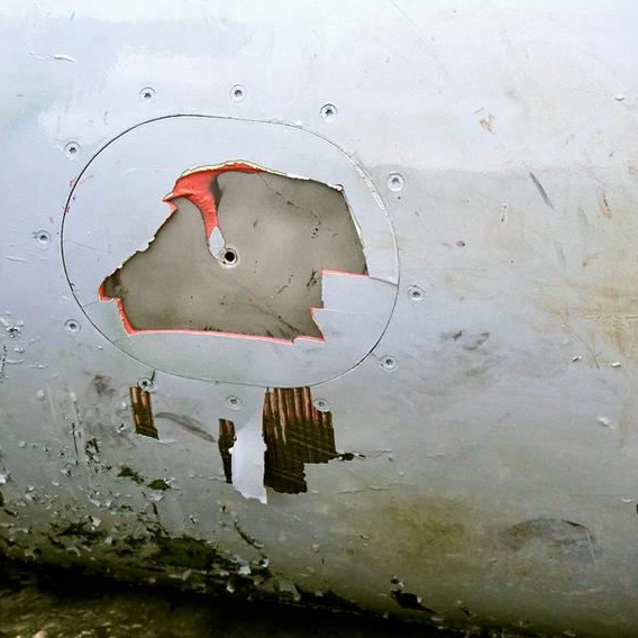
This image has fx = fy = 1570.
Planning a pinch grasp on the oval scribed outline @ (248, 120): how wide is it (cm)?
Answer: 21.8 centimetres
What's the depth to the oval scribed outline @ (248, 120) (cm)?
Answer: 102.5 centimetres
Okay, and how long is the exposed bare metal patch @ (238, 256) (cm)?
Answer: 17.5 centimetres
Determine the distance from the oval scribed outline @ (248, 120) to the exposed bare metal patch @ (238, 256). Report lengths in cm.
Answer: 9.0 centimetres
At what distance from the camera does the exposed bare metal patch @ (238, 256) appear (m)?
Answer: 1.039 metres
